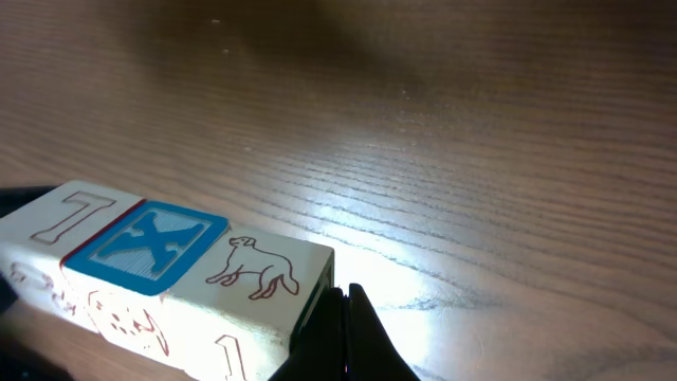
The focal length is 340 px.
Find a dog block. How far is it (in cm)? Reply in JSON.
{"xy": [59, 221], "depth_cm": 10.3}
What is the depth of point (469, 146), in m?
0.172
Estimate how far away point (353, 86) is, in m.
0.183
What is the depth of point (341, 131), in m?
0.191
